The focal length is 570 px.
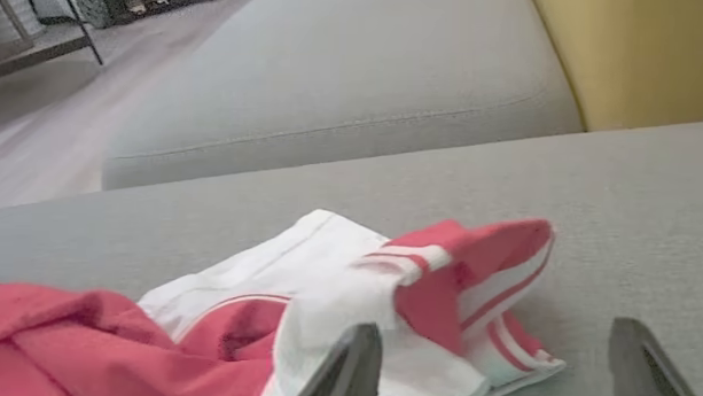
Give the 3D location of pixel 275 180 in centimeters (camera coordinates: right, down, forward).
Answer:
(-5.5, -1.1, 46.5)

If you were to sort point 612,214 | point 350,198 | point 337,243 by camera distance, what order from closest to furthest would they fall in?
point 612,214 < point 337,243 < point 350,198

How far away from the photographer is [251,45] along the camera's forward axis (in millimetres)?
866

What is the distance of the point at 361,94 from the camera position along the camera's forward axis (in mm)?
669

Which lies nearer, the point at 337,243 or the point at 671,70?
the point at 337,243

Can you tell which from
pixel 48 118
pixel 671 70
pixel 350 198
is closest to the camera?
pixel 350 198

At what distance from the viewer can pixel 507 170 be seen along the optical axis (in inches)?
15.31

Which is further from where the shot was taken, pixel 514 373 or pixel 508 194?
pixel 508 194

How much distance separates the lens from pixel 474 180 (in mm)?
386

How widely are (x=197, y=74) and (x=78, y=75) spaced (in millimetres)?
1975

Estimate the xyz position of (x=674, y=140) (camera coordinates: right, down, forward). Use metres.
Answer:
(0.232, -0.046, 0.382)

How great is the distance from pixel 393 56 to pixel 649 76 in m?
0.307

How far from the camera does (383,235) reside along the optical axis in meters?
0.344

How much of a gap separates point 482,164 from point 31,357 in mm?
283

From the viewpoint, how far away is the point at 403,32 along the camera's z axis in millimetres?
780

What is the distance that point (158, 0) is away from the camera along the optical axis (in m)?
3.350

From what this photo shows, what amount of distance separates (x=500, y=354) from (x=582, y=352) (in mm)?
43

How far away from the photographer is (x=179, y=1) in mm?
3379

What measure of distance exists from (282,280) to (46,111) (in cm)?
216.4

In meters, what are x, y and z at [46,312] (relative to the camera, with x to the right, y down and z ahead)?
(-0.132, 0.052, 0.278)

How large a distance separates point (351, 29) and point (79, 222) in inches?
18.26

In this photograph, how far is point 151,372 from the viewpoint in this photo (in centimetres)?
21.6

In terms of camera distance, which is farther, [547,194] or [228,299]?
[547,194]
